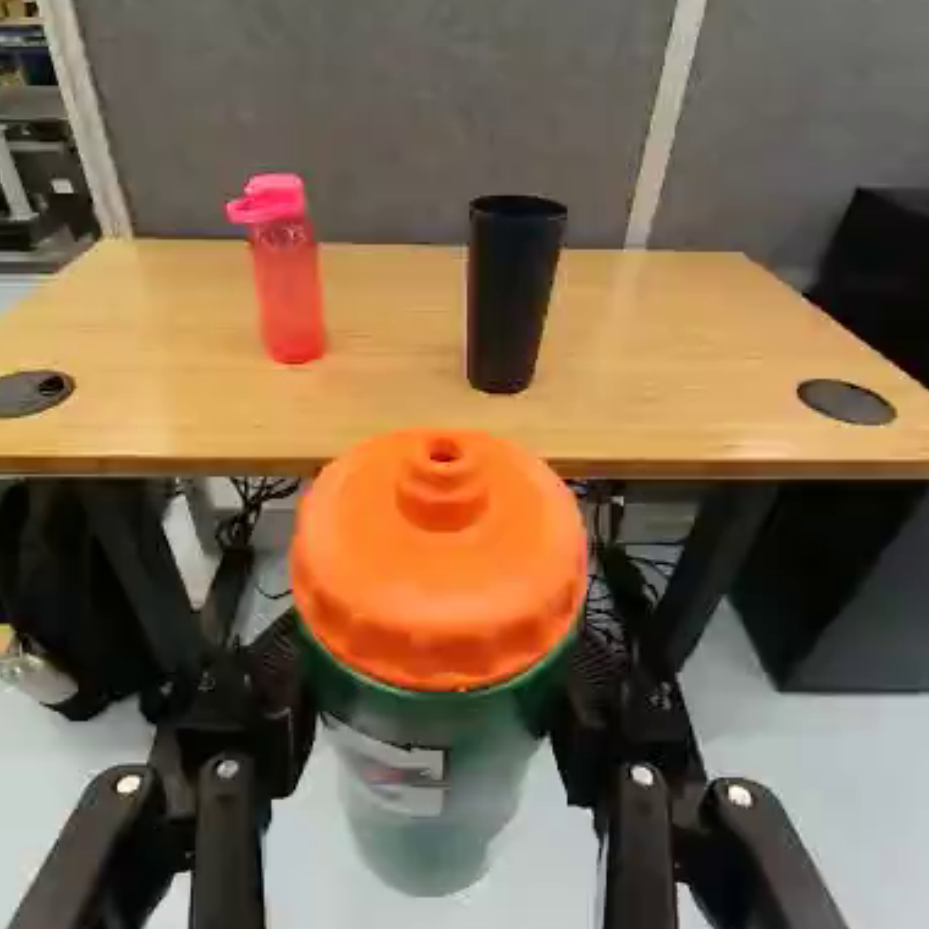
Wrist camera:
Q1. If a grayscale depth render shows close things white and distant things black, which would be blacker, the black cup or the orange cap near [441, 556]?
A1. The black cup

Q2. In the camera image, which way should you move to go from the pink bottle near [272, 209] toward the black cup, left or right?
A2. Right

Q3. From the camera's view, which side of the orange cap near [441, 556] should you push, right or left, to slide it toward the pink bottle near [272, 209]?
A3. Right

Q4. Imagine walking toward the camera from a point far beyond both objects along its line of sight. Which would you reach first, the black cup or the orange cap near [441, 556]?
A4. The black cup

